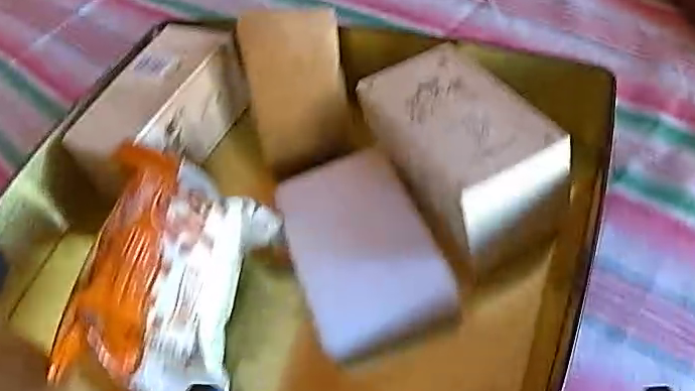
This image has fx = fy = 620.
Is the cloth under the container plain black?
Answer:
No, it's striped.
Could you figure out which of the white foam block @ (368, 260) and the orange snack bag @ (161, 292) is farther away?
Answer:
the white foam block
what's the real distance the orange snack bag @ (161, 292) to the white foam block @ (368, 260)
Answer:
approximately 8.5 cm
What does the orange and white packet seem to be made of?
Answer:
It seems to be made of thin, shiny plastic.
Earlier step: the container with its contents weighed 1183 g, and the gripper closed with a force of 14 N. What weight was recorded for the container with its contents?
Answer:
1183 g
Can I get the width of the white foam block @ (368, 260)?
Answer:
approximately 5.8 cm
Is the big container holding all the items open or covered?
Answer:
It is open at the top, with its contents showing.
